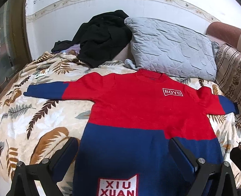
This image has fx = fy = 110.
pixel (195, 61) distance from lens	0.452 m
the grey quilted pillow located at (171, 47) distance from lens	0.451 m
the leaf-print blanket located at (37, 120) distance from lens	0.249 m
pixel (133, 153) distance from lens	0.205 m
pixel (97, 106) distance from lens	0.308 m
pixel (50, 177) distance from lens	0.042 m
